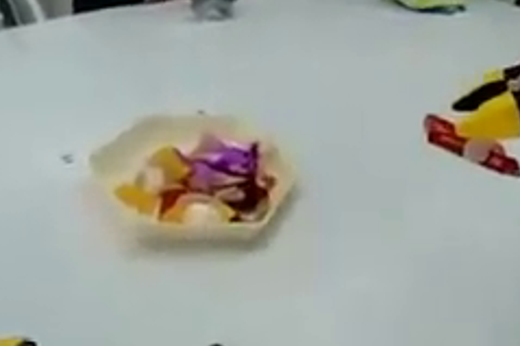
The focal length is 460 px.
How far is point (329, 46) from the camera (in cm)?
92.1
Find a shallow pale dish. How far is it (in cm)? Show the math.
Location: (118, 162)
Opposite edges: (94, 177), (294, 177)
Size in pixels = 294 - 94 = 200 px
Actual size ≈ 20.6 cm
Distance = focal length * actual size / size in pixels = 460 * 20.6 / 200 = 47.4 cm
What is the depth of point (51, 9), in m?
2.626
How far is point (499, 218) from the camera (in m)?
0.463
